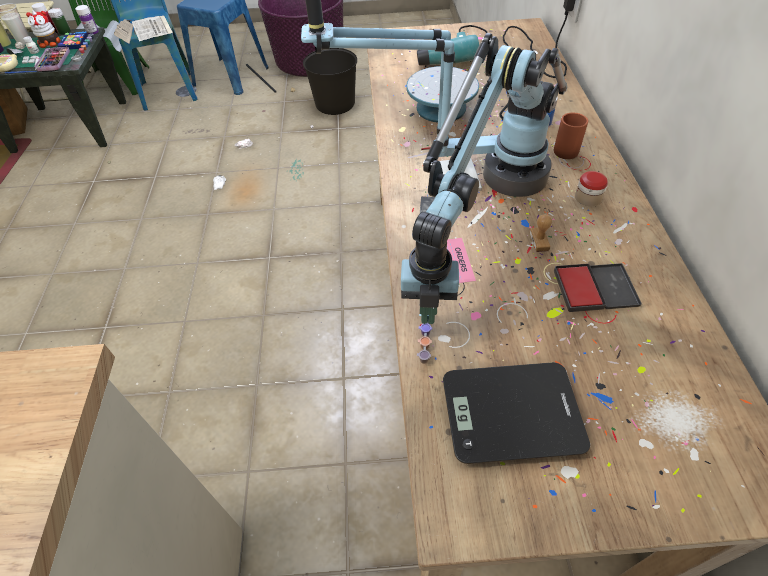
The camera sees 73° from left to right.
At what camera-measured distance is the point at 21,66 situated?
2.43 meters

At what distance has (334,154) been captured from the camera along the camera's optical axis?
2.61 m

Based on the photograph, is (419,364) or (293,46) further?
(293,46)

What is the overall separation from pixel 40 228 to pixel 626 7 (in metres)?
2.43

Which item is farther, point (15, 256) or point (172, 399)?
point (15, 256)

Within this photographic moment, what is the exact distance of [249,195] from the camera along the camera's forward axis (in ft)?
8.00

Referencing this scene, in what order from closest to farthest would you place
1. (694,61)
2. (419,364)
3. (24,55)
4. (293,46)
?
1. (419,364)
2. (694,61)
3. (24,55)
4. (293,46)

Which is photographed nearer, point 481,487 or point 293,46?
point 481,487

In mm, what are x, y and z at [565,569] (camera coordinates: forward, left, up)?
(1407, -490, -759)

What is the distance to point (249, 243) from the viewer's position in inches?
88.05

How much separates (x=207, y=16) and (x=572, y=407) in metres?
2.75

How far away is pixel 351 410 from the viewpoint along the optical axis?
172.6cm

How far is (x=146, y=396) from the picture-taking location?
1.79 metres

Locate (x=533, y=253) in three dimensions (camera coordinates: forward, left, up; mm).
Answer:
(1128, -323, 75)

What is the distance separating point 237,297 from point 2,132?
1668 mm

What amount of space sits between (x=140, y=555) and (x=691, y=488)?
90.6cm

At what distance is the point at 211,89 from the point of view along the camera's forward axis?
120.19 inches

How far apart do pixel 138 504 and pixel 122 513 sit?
0.183 feet

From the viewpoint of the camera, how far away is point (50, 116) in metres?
2.93

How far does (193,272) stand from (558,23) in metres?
1.64

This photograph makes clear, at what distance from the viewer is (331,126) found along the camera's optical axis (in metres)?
2.77

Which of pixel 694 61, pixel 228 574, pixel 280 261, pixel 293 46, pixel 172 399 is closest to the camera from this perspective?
pixel 694 61

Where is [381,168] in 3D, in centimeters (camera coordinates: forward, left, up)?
(133.3, 0.6, 30.5)
